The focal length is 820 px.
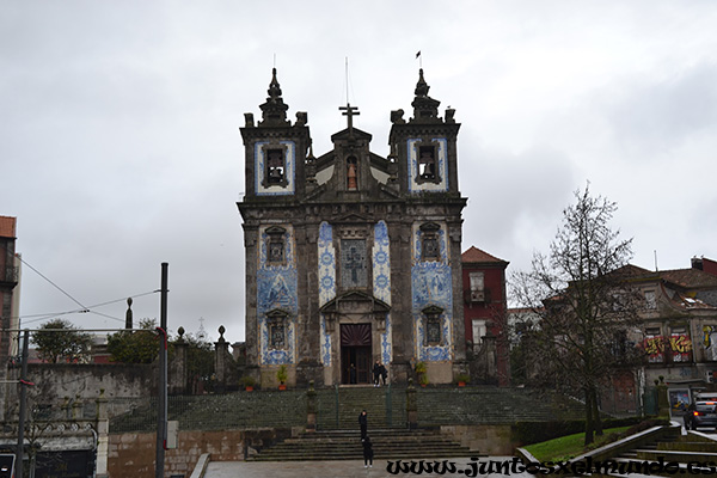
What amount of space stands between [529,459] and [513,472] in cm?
274

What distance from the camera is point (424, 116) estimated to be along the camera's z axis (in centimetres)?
4550

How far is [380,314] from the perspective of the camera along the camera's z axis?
137ft

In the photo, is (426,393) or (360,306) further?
(360,306)

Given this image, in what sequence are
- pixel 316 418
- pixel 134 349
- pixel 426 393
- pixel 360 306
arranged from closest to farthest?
pixel 316 418 → pixel 426 393 → pixel 360 306 → pixel 134 349

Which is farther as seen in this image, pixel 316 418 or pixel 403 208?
pixel 403 208

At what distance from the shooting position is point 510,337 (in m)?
29.3

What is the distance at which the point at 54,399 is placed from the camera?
41.5m

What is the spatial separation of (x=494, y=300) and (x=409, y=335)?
1787cm

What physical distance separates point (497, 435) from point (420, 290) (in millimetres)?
13774

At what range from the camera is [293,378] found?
135 ft

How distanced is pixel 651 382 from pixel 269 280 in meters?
23.4

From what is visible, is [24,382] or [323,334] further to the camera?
[323,334]

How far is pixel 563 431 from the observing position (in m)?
29.6

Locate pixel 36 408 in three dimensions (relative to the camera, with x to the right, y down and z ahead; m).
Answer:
(-15.00, 7.88, 38.00)

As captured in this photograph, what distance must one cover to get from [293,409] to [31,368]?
53.2ft

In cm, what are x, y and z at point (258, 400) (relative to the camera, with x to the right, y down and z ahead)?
(-431, 700, 3525)

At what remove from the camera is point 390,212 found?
43.0 m

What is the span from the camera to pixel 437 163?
146 ft

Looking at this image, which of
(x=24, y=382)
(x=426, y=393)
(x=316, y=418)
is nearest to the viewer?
(x=24, y=382)

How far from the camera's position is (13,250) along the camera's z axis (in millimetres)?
44469

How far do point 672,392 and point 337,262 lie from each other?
19311 millimetres

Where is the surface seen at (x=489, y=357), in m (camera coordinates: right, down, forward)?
(6.63, 6.03, 41.34)
